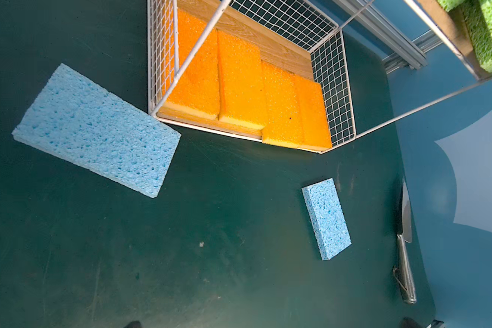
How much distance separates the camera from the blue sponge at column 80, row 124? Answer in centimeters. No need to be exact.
Approx. 23 centimeters
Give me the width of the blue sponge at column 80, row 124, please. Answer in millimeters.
Approx. 72 millimeters
